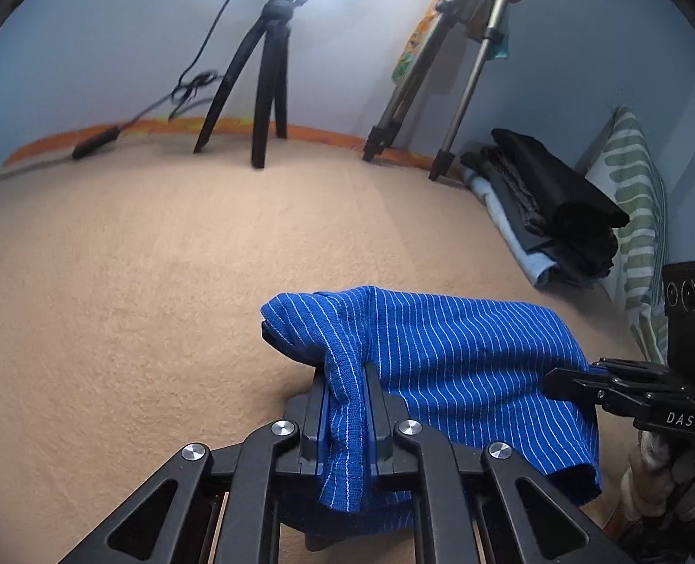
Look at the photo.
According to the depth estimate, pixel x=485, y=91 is 403 mm from the camera.
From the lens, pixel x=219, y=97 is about 239 mm away.
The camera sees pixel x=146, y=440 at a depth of 100 mm.
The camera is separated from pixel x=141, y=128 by 291 mm.
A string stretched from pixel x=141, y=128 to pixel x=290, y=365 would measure 391 mm.
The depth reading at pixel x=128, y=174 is 219 mm.
